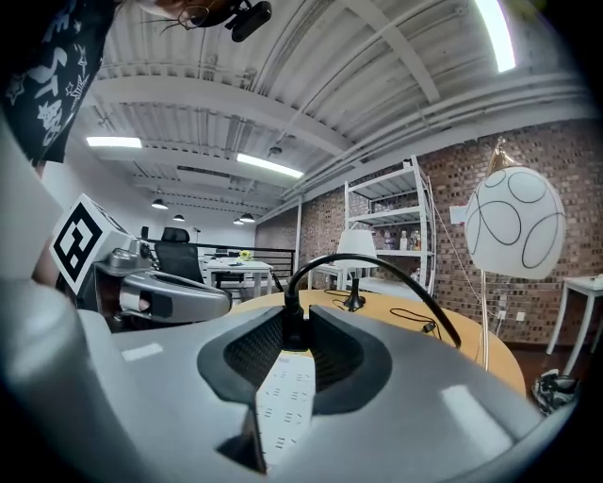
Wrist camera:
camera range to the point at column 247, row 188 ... 3.51 m
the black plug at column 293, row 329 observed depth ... 0.10 m
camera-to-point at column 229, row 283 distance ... 2.74 m
